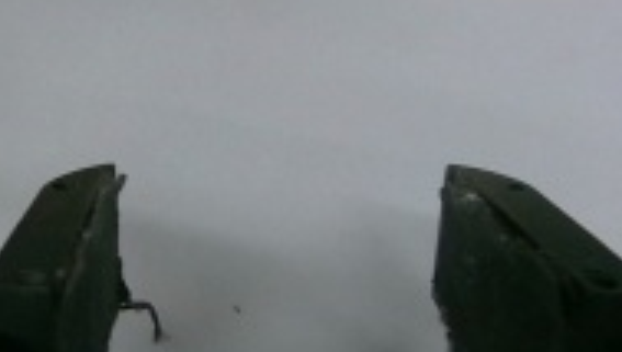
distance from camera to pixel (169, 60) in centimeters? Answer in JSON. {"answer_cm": 15.0}
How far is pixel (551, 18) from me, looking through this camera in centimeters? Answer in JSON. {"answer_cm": 16.3}
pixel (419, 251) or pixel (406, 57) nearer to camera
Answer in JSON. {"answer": "pixel (419, 251)"}
